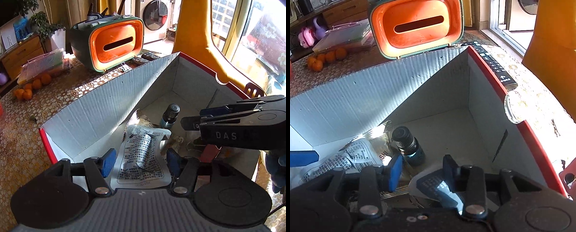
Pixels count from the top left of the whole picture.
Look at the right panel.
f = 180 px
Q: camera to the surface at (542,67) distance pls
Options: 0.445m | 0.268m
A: 0.445m
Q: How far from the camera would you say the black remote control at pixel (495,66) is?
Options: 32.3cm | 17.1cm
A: 32.3cm
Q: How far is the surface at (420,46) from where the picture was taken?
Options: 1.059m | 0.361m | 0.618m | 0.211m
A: 0.361m
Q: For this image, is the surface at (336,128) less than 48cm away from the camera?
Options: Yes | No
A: Yes
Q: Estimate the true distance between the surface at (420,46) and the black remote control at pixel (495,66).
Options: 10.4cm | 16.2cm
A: 16.2cm
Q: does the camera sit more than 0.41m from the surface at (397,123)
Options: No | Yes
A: No
